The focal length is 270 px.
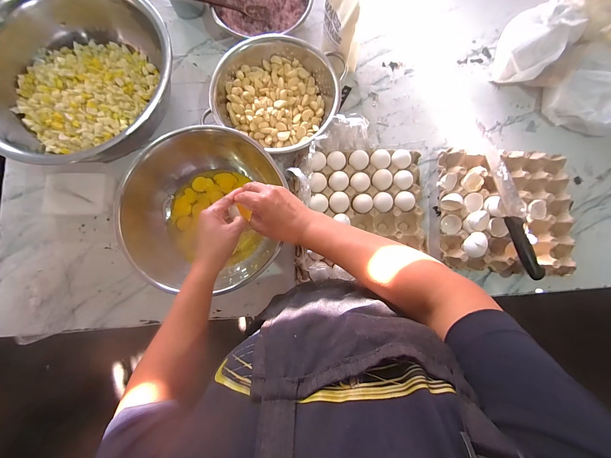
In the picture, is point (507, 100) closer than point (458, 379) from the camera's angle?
No

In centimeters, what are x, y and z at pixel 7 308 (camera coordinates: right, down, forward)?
(-64.5, 17.2, 58.5)

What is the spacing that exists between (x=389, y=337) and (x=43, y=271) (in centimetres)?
74.8

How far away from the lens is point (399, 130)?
65.6 centimetres

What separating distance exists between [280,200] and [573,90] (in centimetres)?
73.7

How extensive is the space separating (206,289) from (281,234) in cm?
13.4

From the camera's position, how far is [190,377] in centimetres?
36.2

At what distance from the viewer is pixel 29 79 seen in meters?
0.611

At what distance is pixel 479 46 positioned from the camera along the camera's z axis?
695 millimetres

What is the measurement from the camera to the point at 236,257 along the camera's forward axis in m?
0.577

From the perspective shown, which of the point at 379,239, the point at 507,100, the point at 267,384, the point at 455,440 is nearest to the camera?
the point at 455,440

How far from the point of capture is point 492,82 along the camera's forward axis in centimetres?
66.3

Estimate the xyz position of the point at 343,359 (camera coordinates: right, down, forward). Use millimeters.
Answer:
(32, 112, 233)

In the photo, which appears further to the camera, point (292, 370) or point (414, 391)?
point (292, 370)

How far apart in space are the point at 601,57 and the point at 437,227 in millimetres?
554

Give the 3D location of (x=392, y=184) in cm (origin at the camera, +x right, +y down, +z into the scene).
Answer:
(18.9, -9.7, 58.6)

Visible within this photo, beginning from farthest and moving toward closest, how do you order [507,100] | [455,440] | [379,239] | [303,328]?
[507,100], [379,239], [303,328], [455,440]

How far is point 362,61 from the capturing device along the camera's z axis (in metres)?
0.676

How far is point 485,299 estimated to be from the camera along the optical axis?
0.901 feet

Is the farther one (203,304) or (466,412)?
(203,304)

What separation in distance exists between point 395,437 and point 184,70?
0.815 meters

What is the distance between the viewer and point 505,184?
0.578 meters

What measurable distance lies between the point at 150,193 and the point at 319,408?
1.594 feet
